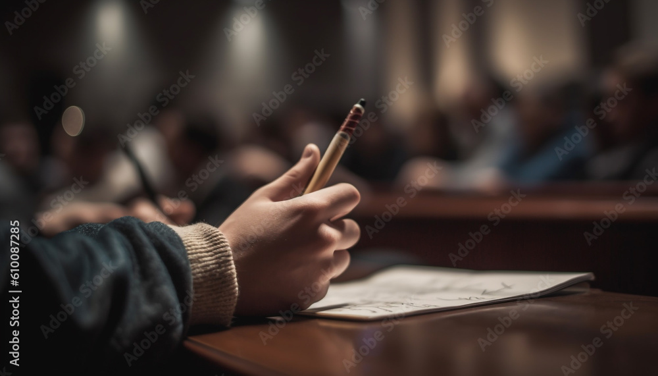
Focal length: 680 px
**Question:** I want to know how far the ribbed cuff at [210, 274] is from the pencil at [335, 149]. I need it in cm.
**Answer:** 14.2

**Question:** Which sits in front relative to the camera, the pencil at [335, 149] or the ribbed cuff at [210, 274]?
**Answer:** ribbed cuff

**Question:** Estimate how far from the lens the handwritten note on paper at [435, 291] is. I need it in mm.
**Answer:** 555

